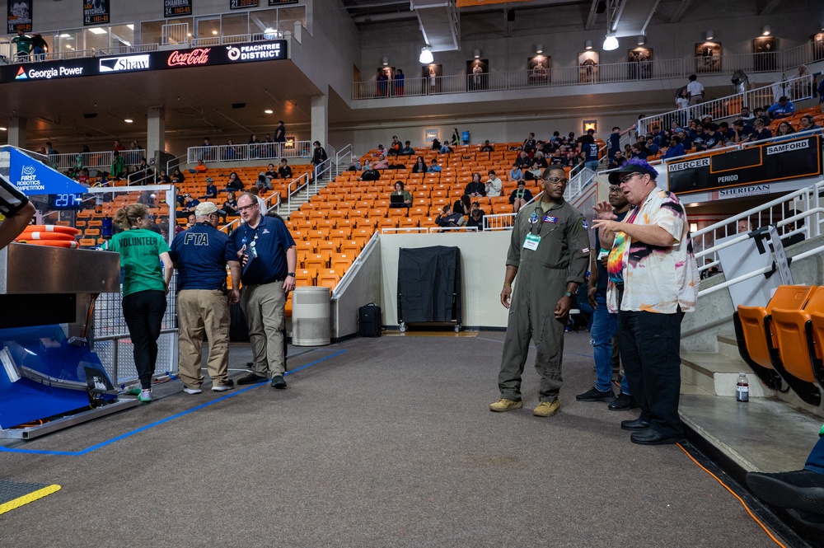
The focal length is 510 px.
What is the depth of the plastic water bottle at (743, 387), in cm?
349.2
